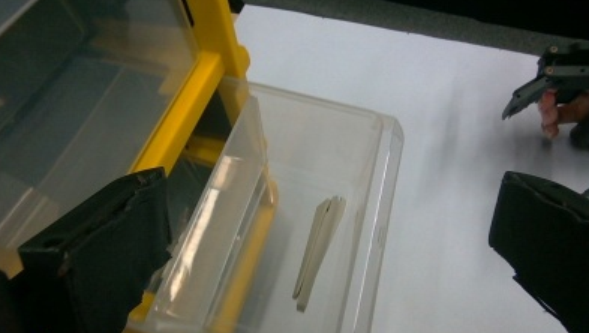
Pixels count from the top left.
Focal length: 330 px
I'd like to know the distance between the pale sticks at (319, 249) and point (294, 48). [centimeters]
About 34.0 centimeters
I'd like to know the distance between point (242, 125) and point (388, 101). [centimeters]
About 29.0 centimeters
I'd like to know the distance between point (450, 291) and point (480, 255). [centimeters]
About 4.9 centimeters
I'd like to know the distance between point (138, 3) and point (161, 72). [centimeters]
About 2.6 centimeters
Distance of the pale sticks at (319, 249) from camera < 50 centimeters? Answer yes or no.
Yes
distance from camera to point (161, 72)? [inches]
About 5.4 inches
